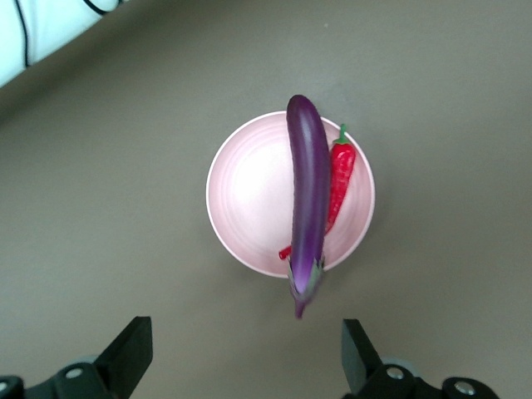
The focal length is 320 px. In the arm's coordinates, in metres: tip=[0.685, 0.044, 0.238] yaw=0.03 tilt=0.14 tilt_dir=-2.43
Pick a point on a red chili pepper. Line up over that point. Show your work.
Red chili pepper: at (342, 153)
Spot straight below the gripper: (280, 220)
Error right in the picture: about 0.071 m
Error up in the picture: about 0.080 m
Picture right, in the arm's axes = (cos(yaw), sin(yaw)) = (cos(0.03), sin(0.03)) = (1.000, 0.030)
Picture up, in the arm's axes = (-sin(yaw), cos(yaw)) = (-0.030, 1.000)
Move = error right * picture right + error up * picture up = 0.071 * (1.000, 0.030) + 0.080 * (-0.030, 1.000) = (0.069, 0.082) m
Goal = tip + move = (0.685, 0.044) + (0.069, 0.082) = (0.754, 0.126) m
Distance to move = sqrt(0.069^2 + 0.082^2) = 0.107 m
Lined up before the move (within 0.02 m)? 0.107 >= 0.02, so no
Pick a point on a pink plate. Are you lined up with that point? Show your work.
Pink plate: at (250, 180)
Spot straight below the gripper: (280, 220)
Error right in the picture: about -0.036 m
Error up in the picture: about 0.049 m
Picture right, in the arm's axes = (cos(yaw), sin(yaw)) = (cos(0.03), sin(0.03)) = (1.000, 0.030)
Picture up, in the arm's axes = (-sin(yaw), cos(yaw)) = (-0.030, 1.000)
Move = error right * picture right + error up * picture up = -0.036 * (1.000, 0.030) + 0.049 * (-0.030, 1.000) = (-0.037, 0.048) m
Goal = tip + move = (0.685, 0.044) + (-0.037, 0.048) = (0.648, 0.092) m
Distance to move = sqrt((-0.037)^2 + 0.048^2) = 0.061 m
Lined up (within 0.02 m)? 0.061 >= 0.02, so no
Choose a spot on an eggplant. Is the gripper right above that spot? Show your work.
Eggplant: at (309, 147)
Spot straight below the gripper: (280, 220)
Error right in the picture: about 0.035 m
Error up in the picture: about 0.087 m
Picture right, in the arm's axes = (cos(yaw), sin(yaw)) = (cos(0.03), sin(0.03)) = (1.000, 0.030)
Picture up, in the arm's axes = (-sin(yaw), cos(yaw)) = (-0.030, 1.000)
Move = error right * picture right + error up * picture up = 0.035 * (1.000, 0.030) + 0.087 * (-0.030, 1.000) = (0.032, 0.088) m
Goal = tip + move = (0.685, 0.044) + (0.032, 0.088) = (0.717, 0.132) m
Distance to move = sqrt(0.032^2 + 0.088^2) = 0.094 m
Lined up (within 0.02 m)? 0.094 >= 0.02, so no
